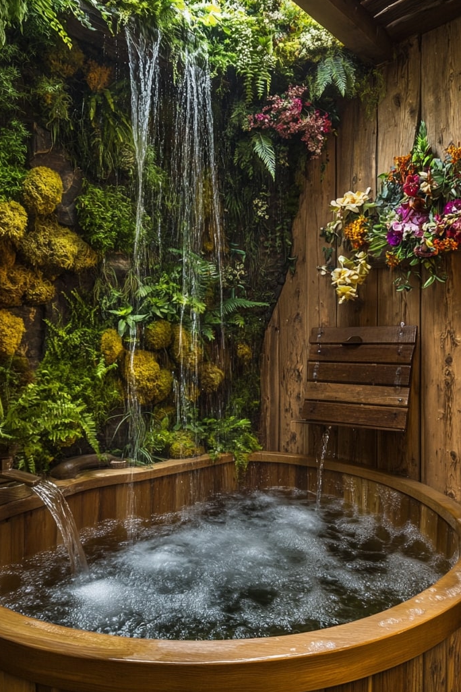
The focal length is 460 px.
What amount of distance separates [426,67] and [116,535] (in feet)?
10.7

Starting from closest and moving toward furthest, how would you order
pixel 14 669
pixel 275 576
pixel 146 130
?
pixel 14 669
pixel 275 576
pixel 146 130

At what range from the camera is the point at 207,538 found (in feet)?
8.20

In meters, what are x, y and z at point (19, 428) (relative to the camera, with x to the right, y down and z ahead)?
(-1.08, 0.42, 2.30)

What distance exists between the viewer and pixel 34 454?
2.51 m

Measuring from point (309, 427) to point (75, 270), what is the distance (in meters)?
2.00

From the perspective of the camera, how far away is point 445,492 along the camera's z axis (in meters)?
2.67

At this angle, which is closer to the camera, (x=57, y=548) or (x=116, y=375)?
(x=57, y=548)

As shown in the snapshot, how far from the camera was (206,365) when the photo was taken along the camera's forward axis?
3.45 meters

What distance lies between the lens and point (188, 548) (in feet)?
7.74

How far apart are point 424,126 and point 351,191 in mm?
589

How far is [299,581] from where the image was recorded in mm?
1997

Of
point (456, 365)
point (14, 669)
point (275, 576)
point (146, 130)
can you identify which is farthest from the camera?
point (146, 130)

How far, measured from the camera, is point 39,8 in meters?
2.27

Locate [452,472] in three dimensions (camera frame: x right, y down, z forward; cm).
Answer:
(126, 72, 264)

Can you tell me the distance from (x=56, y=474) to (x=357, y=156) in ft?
9.19

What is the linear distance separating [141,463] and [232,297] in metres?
1.43

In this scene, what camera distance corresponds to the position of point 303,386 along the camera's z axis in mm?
3511

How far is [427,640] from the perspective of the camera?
1.25m

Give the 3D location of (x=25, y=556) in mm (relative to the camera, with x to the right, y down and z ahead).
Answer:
(-1010, 1032, 2200)

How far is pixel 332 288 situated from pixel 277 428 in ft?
3.90

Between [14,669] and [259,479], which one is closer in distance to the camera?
[14,669]

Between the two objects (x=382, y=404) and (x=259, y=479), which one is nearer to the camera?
(x=382, y=404)
